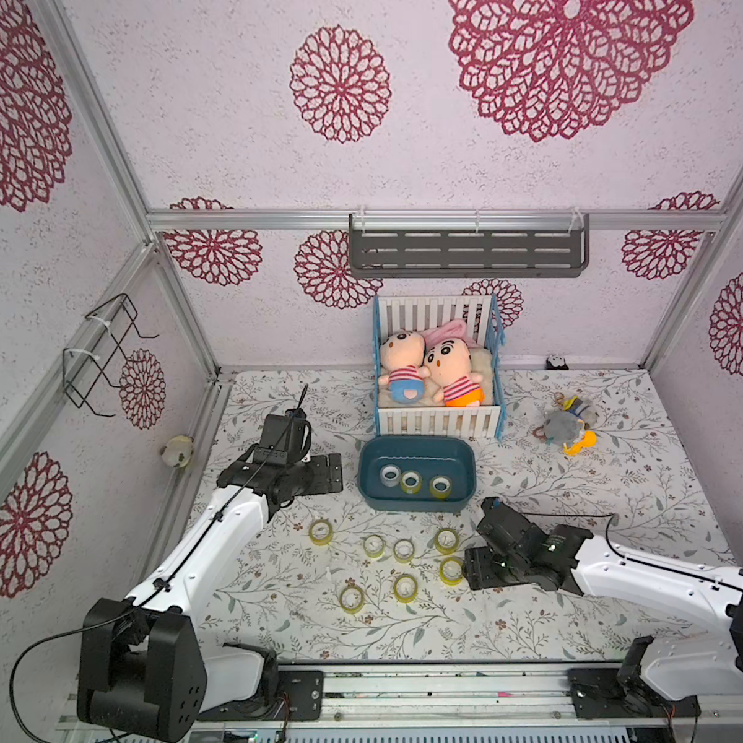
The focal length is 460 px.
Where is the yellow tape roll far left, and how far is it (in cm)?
(321, 532), 94.5 cm
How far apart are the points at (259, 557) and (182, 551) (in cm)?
45.2
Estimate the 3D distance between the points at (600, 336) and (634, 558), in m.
0.82
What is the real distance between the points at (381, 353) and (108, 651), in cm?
79.2
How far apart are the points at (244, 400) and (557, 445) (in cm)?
77.9
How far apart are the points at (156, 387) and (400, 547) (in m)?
0.65
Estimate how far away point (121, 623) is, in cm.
44.2
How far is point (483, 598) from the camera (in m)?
0.86
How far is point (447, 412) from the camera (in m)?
1.03
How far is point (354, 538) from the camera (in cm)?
93.7
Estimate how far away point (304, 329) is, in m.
1.19
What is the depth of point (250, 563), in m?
0.90
